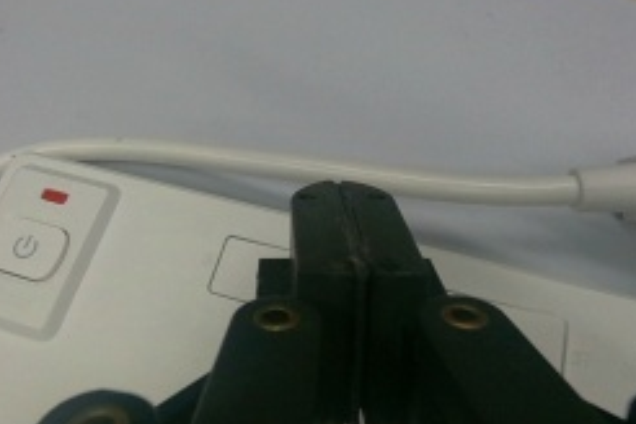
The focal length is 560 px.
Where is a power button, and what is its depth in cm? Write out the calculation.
Location: (29, 246)
Edge pixels: (20, 274), (35, 222)
Size in pixels = √((35 - 20)² + (274 - 222)²) = 54 px
Actual size ≈ 1.2 cm
Distance from the camera = focal length · actual size / size in pixels = 560 · 1.2 / 54 = 12.4 cm
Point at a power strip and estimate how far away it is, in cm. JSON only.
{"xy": [96, 285], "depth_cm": 12.5}
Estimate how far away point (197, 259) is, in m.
0.126
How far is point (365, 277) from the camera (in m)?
0.078
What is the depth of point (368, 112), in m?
0.171
